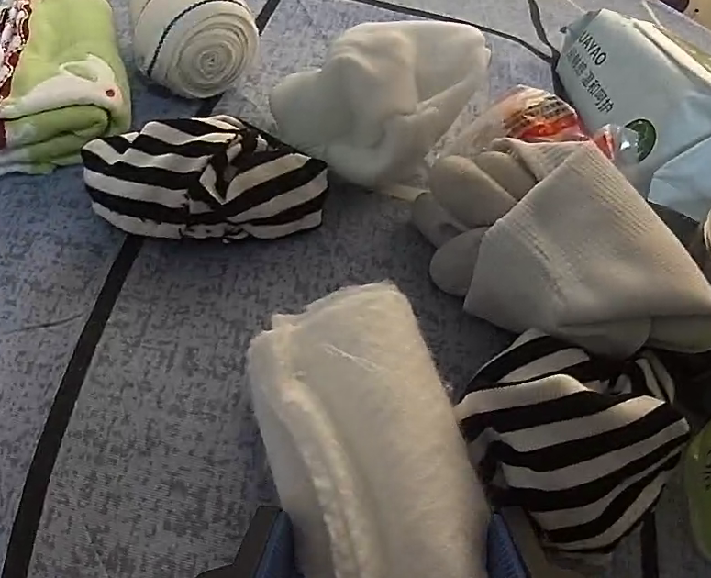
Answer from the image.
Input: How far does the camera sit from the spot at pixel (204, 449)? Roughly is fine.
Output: 5 in or so.
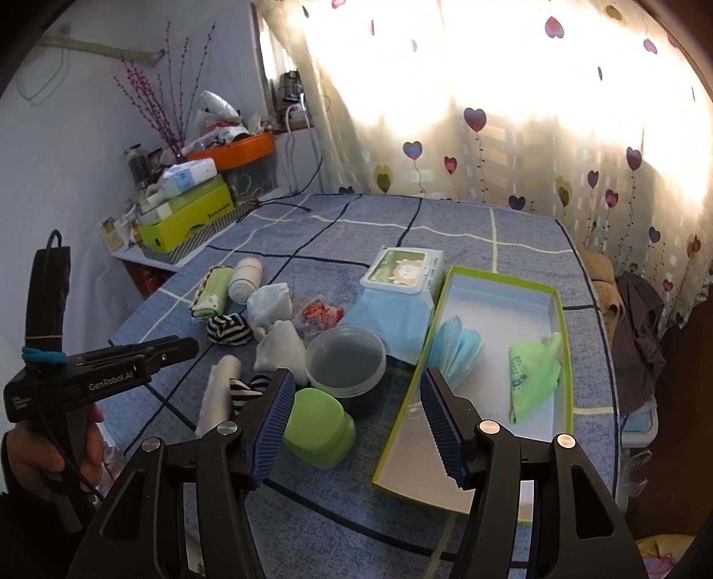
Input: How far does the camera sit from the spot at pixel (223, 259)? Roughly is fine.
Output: 20 in or so.
